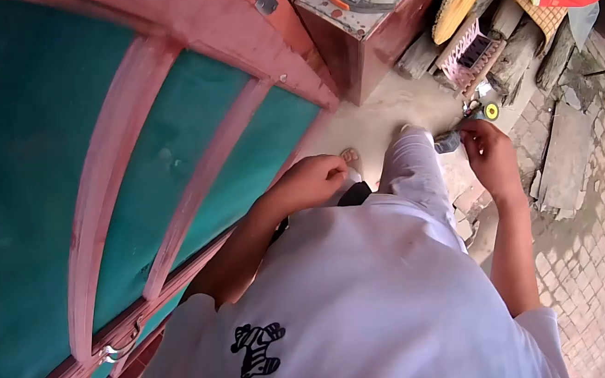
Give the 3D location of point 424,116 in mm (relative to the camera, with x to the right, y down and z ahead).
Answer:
(593, -351, 1260)

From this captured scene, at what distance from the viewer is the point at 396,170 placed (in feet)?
2.201

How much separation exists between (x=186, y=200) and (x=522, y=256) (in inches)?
19.85

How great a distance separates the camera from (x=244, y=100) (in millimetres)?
362

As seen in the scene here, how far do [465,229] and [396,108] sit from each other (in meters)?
0.874

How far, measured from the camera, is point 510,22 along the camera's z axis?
807 mm

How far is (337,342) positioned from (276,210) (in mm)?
239

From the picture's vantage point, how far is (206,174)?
40.5 cm

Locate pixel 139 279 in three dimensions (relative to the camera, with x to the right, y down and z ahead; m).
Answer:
(-0.309, 0.171, 0.453)

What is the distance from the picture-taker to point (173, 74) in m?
1.293

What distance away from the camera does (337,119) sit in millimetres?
1288

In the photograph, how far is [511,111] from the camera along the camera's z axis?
1.198 m

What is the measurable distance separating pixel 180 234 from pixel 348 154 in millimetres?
1011

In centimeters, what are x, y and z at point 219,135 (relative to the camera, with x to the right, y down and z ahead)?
(-11.6, -7.5, 37.9)

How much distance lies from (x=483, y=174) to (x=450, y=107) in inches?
43.73

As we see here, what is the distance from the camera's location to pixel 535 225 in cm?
162.8

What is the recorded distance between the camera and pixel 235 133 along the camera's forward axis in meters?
0.389
